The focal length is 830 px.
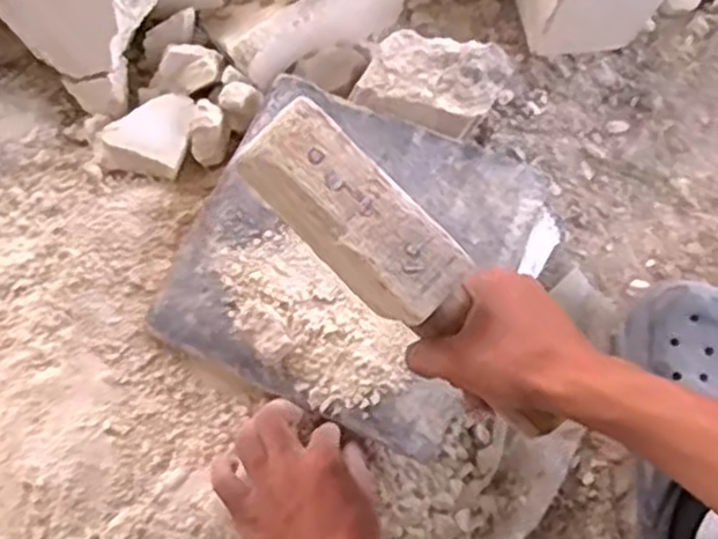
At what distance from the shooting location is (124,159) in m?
0.690

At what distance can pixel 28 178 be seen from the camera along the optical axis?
712 mm

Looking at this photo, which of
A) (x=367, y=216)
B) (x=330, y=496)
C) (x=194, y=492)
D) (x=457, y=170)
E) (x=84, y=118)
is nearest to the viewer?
(x=367, y=216)

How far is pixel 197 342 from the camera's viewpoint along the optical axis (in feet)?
2.041

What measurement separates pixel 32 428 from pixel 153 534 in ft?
0.376

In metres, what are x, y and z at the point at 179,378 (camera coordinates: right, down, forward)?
(-0.137, 0.083, 0.629)

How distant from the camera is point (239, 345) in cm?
62.4

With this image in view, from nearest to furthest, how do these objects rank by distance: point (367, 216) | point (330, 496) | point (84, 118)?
point (367, 216)
point (330, 496)
point (84, 118)

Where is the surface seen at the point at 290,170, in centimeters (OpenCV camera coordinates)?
(-3.7, -5.4, 44.5)

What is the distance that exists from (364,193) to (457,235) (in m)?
0.209

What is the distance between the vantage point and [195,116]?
69.5 centimetres

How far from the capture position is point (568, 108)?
0.774 meters

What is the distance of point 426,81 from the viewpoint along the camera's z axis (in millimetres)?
676

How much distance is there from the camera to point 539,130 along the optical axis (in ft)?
2.514

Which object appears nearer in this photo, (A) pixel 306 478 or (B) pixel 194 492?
(A) pixel 306 478

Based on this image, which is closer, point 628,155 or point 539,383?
point 539,383

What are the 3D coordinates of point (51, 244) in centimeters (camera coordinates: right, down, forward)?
(-25.1, -2.0, 66.2)

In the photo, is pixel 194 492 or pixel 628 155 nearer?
pixel 194 492

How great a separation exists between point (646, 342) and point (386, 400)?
20.3 cm

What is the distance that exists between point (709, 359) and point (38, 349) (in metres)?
0.496

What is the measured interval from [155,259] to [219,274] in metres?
0.064

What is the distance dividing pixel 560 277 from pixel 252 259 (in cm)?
26.6

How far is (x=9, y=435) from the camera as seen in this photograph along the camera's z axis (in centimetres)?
58.4
